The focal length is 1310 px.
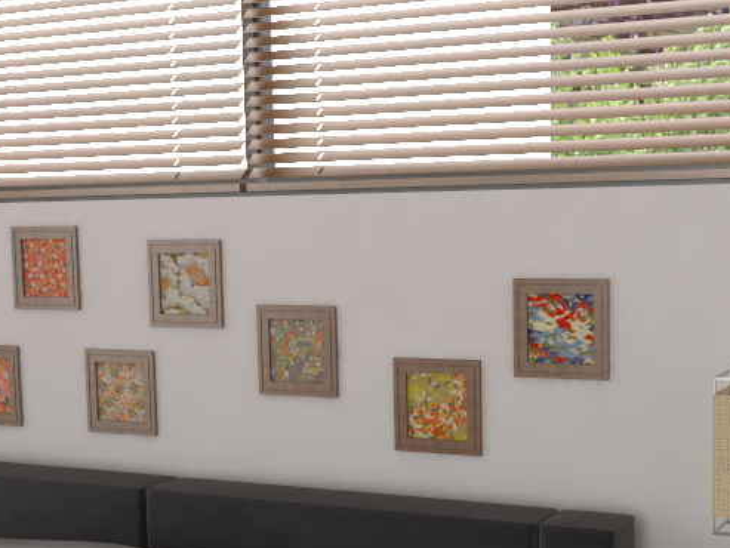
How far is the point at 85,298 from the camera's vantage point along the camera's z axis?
3178mm

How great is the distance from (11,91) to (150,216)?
0.79 metres

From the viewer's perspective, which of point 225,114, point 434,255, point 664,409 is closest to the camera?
point 664,409

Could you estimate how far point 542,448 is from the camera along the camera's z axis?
2641mm

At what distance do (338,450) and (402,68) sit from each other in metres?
0.92

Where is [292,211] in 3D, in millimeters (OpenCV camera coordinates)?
(-157, -136, 2893)

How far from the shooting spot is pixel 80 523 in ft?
9.77

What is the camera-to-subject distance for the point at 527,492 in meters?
2.66

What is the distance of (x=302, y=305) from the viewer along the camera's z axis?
288 centimetres

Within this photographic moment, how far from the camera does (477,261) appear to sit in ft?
8.83

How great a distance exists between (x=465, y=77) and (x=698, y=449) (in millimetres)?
1052

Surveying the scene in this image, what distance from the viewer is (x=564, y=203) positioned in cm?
260

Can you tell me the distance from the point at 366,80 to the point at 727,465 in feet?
4.44

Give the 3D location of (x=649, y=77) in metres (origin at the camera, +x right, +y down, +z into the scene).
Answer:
(0.60, -0.41, 2.78)

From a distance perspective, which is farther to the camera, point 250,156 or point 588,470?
point 250,156

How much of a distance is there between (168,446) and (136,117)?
89 cm

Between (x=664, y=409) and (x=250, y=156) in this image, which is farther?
(x=250, y=156)

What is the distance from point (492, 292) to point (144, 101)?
1.26 m

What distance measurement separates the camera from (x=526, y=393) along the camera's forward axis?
265 cm

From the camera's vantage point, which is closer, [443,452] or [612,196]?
[612,196]

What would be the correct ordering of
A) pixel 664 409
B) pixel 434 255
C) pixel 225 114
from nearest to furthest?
pixel 664 409 < pixel 434 255 < pixel 225 114

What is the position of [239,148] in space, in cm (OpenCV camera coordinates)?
(-31, -31, 327)

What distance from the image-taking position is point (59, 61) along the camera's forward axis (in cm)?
352
